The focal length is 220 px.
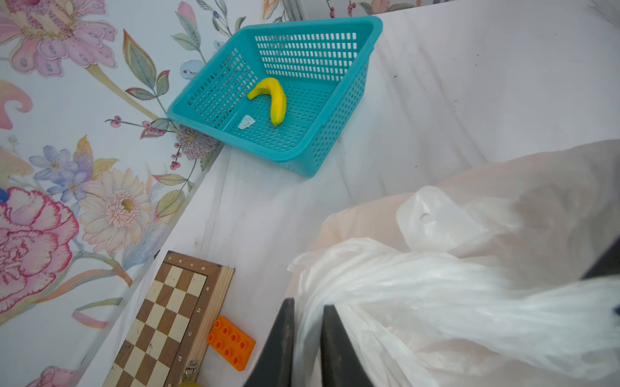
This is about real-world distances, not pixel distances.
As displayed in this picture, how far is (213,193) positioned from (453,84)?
1.510 ft

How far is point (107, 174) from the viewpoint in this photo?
371 mm

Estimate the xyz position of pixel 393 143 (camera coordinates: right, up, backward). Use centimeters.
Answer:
(13.4, 6.5, -33.8)

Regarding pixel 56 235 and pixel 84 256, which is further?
pixel 84 256

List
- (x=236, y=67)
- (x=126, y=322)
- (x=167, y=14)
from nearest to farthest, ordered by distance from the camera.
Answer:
(x=126, y=322), (x=167, y=14), (x=236, y=67)

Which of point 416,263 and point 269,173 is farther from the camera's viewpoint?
point 269,173

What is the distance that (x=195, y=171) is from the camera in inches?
19.59

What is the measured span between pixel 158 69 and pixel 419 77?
18.93 inches

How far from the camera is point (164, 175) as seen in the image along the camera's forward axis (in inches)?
17.62

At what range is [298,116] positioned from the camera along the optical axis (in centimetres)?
43.9

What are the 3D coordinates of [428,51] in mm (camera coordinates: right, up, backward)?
(225, 237, -402)

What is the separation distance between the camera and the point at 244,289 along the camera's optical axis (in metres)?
0.313

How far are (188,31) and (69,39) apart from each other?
192 millimetres

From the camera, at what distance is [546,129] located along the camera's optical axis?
269mm

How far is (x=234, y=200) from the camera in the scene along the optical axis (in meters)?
0.402

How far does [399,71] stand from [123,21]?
0.480 meters

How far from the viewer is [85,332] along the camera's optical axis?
14.80 inches

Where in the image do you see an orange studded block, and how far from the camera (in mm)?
(232, 342), 272 mm
